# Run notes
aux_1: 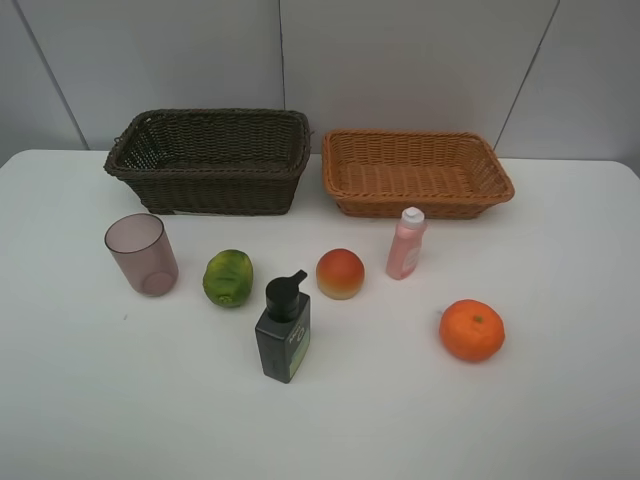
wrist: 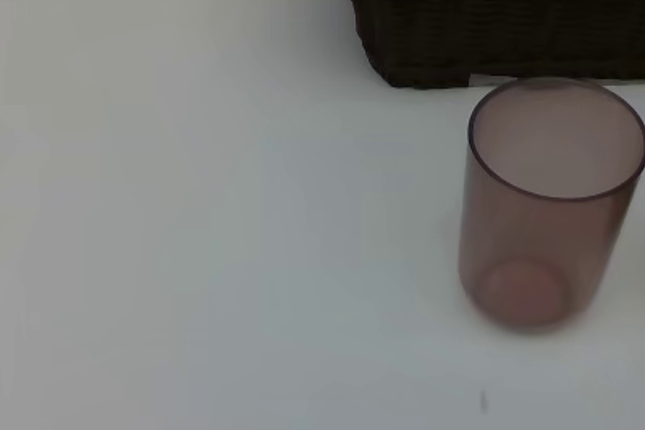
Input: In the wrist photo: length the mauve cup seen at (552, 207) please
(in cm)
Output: 10.8 cm.
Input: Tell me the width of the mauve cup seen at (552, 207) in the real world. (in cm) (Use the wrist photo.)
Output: Probably around 6.4 cm.
